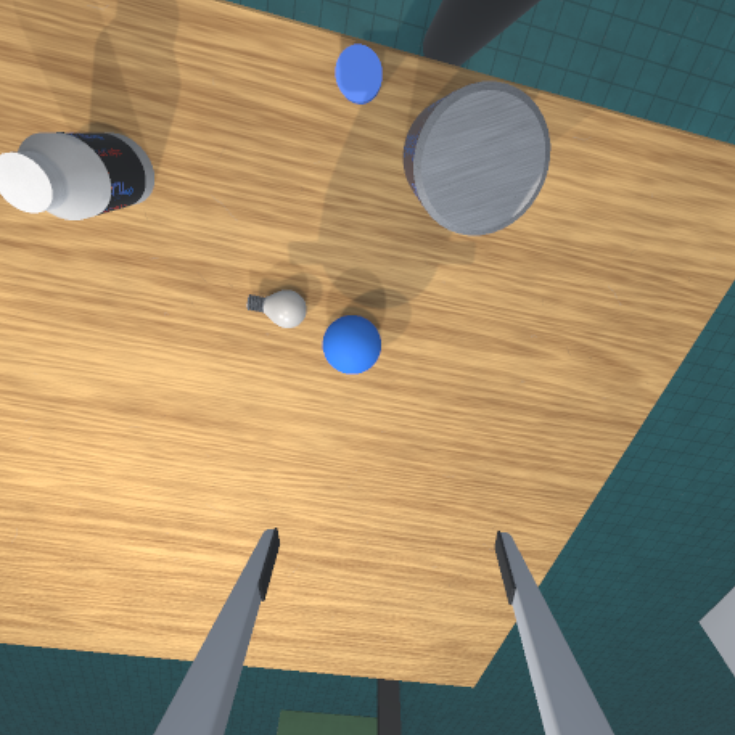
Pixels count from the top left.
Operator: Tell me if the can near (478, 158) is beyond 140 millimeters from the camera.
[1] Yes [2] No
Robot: [1] Yes
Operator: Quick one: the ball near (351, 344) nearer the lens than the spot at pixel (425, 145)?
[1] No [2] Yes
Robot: [1] No
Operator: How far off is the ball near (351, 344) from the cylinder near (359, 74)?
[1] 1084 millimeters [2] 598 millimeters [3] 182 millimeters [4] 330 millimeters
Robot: [3] 182 millimeters
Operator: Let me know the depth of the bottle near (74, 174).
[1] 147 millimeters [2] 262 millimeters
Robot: [2] 262 millimeters
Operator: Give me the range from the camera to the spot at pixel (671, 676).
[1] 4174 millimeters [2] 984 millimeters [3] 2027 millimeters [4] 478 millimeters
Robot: [3] 2027 millimeters
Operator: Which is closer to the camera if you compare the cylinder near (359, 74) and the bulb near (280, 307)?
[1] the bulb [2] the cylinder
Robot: [2] the cylinder
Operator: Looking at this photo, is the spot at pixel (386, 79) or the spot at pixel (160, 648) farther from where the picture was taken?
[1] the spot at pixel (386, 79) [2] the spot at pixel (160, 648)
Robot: [2] the spot at pixel (160, 648)
